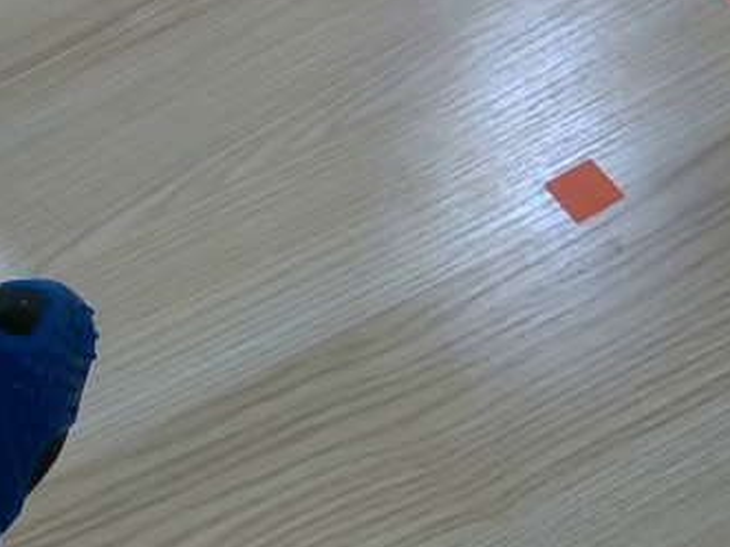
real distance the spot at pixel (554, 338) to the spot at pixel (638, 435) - 0.04 metres.
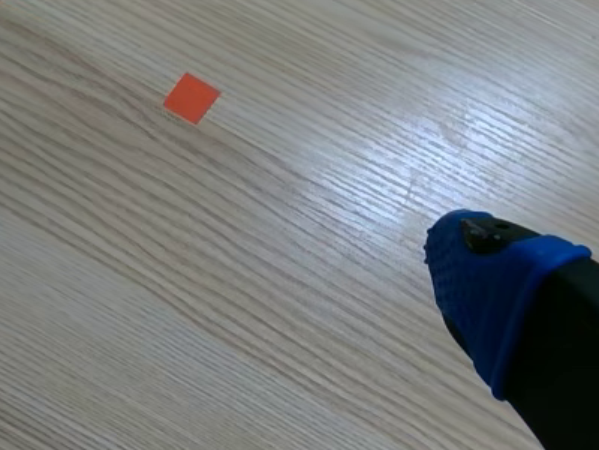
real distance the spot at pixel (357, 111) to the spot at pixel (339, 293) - 0.09 metres.
